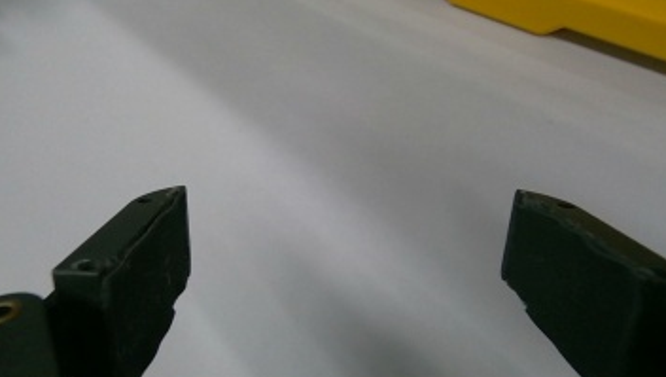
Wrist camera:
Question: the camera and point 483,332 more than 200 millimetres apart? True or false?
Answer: False.

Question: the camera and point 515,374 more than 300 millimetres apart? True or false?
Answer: False.

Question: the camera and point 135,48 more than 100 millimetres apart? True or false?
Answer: True.

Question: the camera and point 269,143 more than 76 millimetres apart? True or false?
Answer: True.

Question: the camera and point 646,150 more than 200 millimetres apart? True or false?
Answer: False.

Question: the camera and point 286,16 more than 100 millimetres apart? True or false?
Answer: True.

